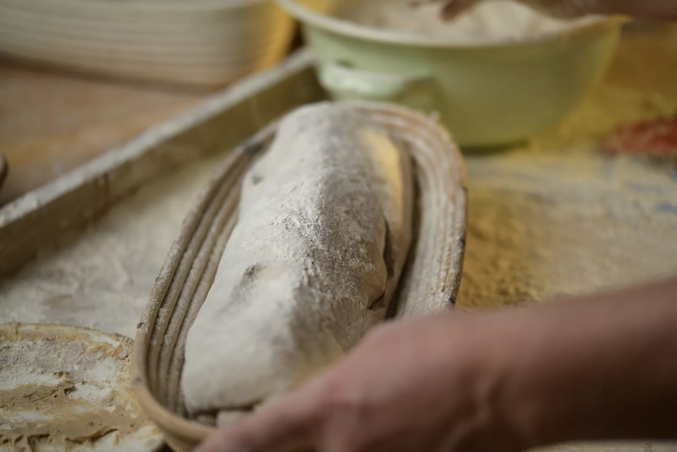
What does the floured dough near (303, 260) measure across, in inches? No need to be exact.
approximately 4 in

